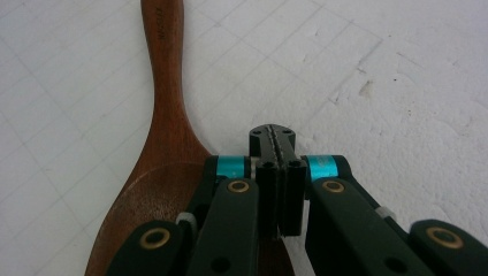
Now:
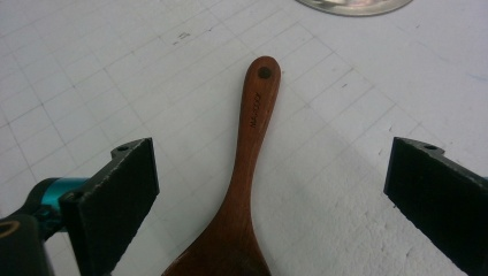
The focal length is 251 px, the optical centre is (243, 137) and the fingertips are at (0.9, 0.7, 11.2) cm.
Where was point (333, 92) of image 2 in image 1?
[248, 6]
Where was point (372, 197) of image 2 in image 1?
[296, 108]
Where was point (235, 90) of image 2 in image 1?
[138, 20]
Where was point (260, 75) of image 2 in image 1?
out of view
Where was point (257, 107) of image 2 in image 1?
[161, 20]
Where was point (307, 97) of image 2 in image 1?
[218, 16]
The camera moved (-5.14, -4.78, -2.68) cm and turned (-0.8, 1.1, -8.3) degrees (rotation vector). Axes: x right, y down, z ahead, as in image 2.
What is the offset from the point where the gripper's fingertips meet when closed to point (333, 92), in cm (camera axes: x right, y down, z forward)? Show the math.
In image 1: (248, 6)
Lens distortion: small
Corrected for the turn = (248, 6) rotated by (0.8, -1.1, 8.3) degrees = (262, 3)
Shift in y = 3 - 92 = -89 px
Pixels from centre = 3 - 137 = -134 px
Depth = (focal length * move down - pixels from centre * move ahead) / shift = (251 * (-4.78) - (-134) * (-2.68)) / (-89) = (-1199.78 - 359.12) / (-89) = -1558.9 / (-89) = 17.5 cm
Right of the camera = (x - centre x) * depth / focal length = (333 - 243) * 17.5 / 251 = 6.3 cm
Down from the camera = (y - centre y) * depth / focal length = (92 - 137) * 17.5 / 251 = -3.1 cm
From the fingertips = (right, down, depth) - fingertips = (6.3, -3.1, 17.5) - (0.9, 0.7, 11.2) = (5.4, -3.8, 6.3) cm
If I closed now, would that point be between the fingertips? no
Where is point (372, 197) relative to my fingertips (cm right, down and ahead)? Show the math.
In image 1: (296, 108)
Lens distortion: small
Corrected for the turn = (296, 108) rotated by (0.8, -1.1, 8.3) degrees = (295, 112)
Shift in y = 112 - 197 = -85 px
Pixels from centre = 112 - 137 = -25 px
Depth = (focal length * move down - pixels from centre * move ahead) / shift = (251 * (-4.78) - (-25) * (-2.68)) / (-85) = (-1199.78 - 67) / (-85) = -1266.78 / (-85) = 14.9 cm
Right of the camera = (x - centre x) * depth / focal length = (372 - 243) * 14.9 / 251 = 7.7 cm
Down from the camera = (y - centre y) * depth / focal length = (197 - 137) * 14.9 / 251 = 3.6 cm
From the fingertips = (right, down, depth) - fingertips = (7.7, 3.6, 14.9) - (0.9, 0.7, 11.2) = (6.8, 2.9, 3.7) cm
If I closed now, would that point be between the fingertips? no
